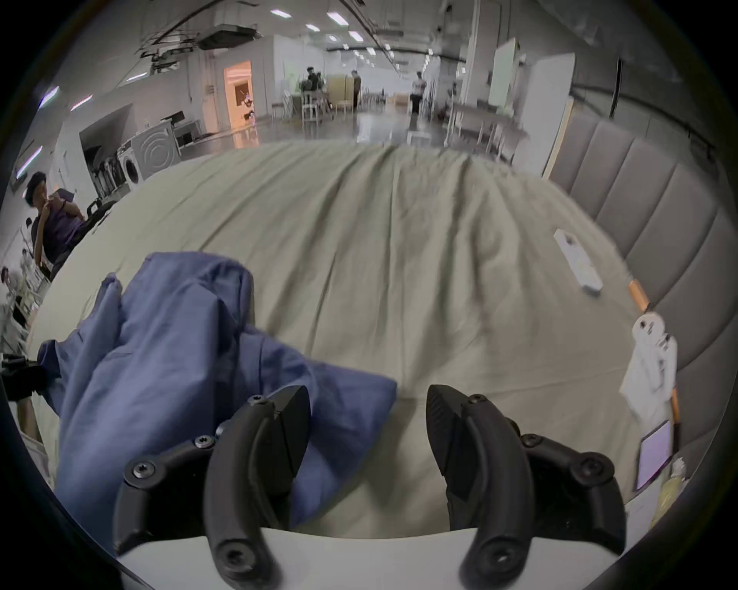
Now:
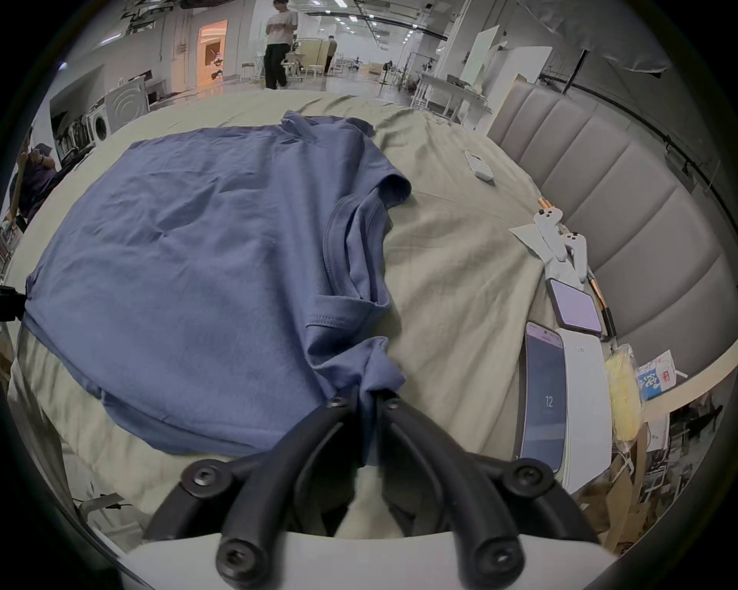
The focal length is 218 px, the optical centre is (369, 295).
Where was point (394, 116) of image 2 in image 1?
[460, 180]
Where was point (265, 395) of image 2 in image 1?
out of view
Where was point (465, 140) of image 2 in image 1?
[542, 202]
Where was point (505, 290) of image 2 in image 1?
hidden
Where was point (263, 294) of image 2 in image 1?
out of view
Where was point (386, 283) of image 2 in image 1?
hidden
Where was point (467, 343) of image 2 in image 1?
out of view
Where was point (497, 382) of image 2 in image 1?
out of view
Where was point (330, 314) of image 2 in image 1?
out of view
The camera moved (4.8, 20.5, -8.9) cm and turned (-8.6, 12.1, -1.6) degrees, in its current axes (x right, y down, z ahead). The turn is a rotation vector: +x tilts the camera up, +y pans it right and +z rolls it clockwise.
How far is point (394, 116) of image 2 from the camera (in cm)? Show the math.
In image 1: (460, 180)
Lens distortion: too large to triangulate
Depth ≈ 49.5 cm
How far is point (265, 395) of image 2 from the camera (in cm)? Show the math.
In image 1: out of view, so can't triangulate
Depth ≈ 11.3 cm
